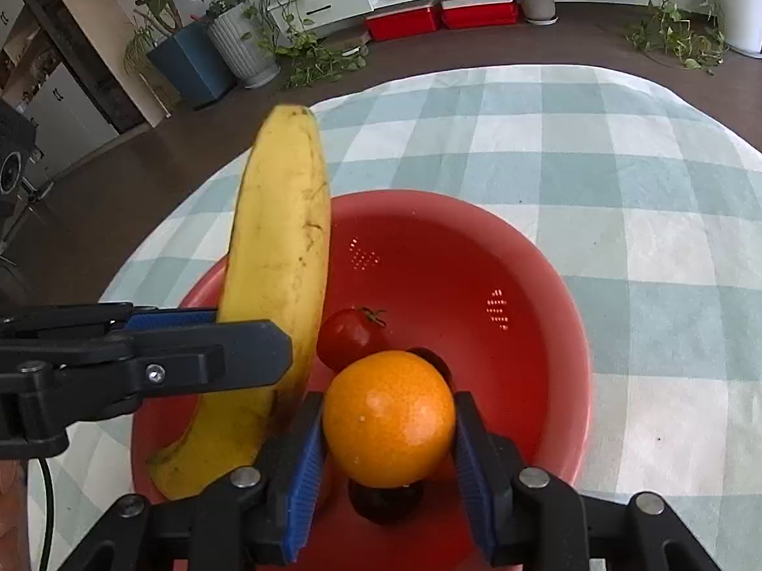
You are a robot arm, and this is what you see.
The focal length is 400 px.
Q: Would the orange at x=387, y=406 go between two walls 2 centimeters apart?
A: Nope
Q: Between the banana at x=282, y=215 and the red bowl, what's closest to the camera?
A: Between the red bowl and the banana at x=282, y=215, the nearer to the camera turns out to be the banana.
